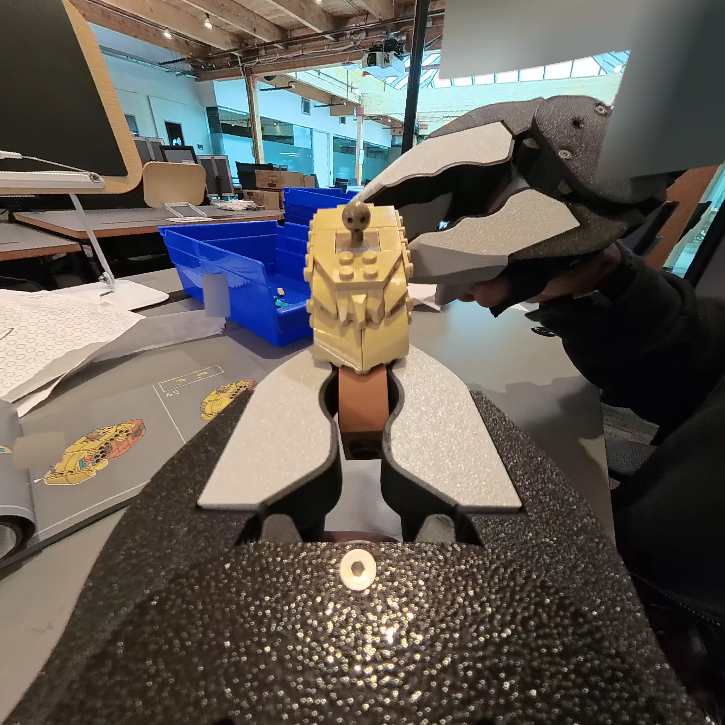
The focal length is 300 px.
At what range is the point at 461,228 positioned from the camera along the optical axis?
133 millimetres

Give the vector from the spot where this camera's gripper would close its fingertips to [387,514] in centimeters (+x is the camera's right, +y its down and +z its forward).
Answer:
(1.7, 10.6, 4.8)

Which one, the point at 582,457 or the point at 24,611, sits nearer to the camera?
the point at 24,611

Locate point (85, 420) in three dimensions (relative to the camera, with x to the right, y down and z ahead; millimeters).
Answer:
(-220, 46, 241)

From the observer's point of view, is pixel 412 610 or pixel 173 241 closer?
pixel 412 610

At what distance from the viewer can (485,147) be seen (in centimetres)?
14.8

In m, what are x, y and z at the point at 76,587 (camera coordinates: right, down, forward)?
(-0.141, 0.111, 0.150)

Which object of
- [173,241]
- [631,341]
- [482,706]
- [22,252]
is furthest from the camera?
[22,252]

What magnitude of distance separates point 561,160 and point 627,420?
1.76m

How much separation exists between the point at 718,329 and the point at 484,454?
0.922 feet

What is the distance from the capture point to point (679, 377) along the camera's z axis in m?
0.24

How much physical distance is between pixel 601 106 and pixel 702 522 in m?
0.22

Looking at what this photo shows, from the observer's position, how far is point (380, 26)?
463.1 cm

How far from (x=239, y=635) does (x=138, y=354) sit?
14.91 inches

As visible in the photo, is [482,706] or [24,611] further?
[24,611]

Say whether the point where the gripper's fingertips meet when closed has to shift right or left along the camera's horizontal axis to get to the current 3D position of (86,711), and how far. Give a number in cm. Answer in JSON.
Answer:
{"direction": "left", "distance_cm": 3.2}

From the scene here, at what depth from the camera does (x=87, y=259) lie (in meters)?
1.62

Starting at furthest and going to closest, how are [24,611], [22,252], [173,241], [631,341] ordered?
[22,252] → [173,241] → [631,341] → [24,611]

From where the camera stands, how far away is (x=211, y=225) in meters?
0.51

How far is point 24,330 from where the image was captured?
0.29 meters

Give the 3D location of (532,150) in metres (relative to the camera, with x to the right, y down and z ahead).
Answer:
(0.084, -0.105, 0.151)

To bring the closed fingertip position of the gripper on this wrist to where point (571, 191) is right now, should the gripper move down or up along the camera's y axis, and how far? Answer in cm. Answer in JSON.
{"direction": "up", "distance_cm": 6.9}

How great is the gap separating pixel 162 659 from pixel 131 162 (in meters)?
0.65

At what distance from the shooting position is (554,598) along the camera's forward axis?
0.05m

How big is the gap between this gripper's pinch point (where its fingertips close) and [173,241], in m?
0.42

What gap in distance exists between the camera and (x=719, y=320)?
0.23 meters

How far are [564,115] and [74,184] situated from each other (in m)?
0.58
